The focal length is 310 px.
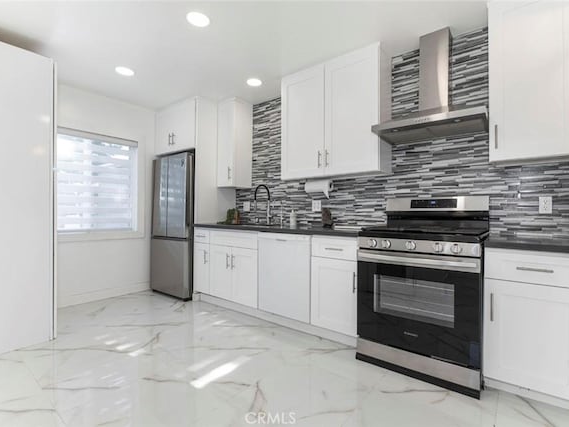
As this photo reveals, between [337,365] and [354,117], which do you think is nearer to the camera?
[337,365]

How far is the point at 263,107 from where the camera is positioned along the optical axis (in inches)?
155

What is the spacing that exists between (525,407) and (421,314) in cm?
68

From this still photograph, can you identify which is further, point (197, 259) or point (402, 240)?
point (197, 259)

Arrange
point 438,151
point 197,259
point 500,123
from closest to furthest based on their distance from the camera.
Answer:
point 500,123
point 438,151
point 197,259

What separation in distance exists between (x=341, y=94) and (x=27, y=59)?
250 centimetres

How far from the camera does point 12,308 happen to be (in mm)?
2460

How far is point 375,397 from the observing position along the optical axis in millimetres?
1769

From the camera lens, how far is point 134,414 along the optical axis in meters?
1.66

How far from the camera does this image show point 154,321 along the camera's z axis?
10.0 feet

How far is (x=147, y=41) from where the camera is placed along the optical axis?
2583mm

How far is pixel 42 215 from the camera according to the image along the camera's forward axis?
8.51 ft

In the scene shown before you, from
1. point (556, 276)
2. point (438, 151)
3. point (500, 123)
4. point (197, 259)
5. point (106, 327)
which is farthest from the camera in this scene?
point (197, 259)

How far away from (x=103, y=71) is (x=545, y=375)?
420 cm

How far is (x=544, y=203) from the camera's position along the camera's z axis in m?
2.01

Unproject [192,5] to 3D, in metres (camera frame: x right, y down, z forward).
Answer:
(-0.61, -1.40, 2.13)

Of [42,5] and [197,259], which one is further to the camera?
[197,259]

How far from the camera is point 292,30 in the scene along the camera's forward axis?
7.89 ft

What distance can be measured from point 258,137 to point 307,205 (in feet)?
3.91

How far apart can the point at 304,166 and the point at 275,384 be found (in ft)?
6.17

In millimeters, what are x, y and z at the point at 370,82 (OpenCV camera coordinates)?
(714, -1082, 2553)

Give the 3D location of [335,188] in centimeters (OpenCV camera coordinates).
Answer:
(52, -25, 313)

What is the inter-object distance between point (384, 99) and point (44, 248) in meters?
3.04
